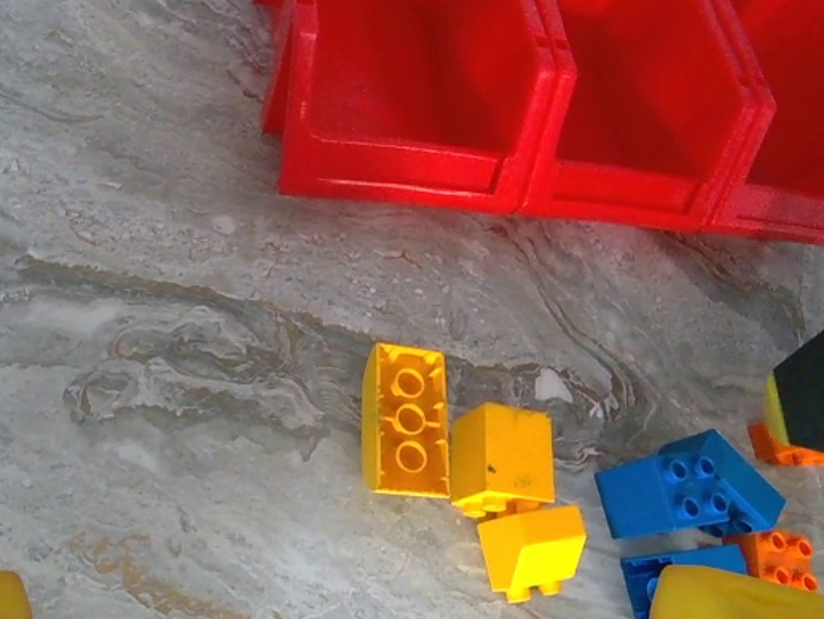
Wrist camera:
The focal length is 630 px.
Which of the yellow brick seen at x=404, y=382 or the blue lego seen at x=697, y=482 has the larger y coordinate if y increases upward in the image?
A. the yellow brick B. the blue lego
A
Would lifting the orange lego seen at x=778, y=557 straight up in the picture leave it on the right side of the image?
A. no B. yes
B
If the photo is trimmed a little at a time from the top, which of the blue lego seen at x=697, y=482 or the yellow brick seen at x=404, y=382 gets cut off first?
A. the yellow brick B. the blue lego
A
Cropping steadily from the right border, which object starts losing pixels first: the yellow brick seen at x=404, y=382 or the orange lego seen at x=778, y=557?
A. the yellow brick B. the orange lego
B
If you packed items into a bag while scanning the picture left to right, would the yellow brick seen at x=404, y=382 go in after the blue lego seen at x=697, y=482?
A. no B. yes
A
